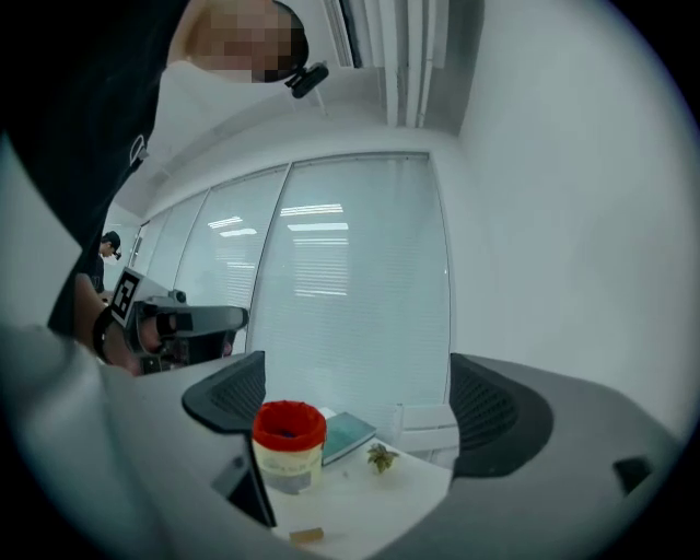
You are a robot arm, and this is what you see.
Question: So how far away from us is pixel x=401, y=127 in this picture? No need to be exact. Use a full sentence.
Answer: The depth of pixel x=401, y=127 is 1095 mm.

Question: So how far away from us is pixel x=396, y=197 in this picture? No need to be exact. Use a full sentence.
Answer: The depth of pixel x=396, y=197 is 941 mm.

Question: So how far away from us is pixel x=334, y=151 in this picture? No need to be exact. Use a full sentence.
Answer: The depth of pixel x=334, y=151 is 1144 mm.

